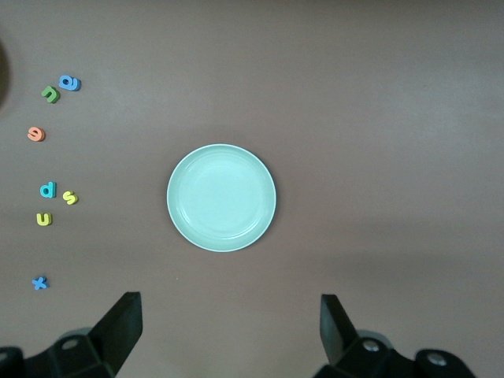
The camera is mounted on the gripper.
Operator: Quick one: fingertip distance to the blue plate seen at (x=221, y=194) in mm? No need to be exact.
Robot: 415 mm.
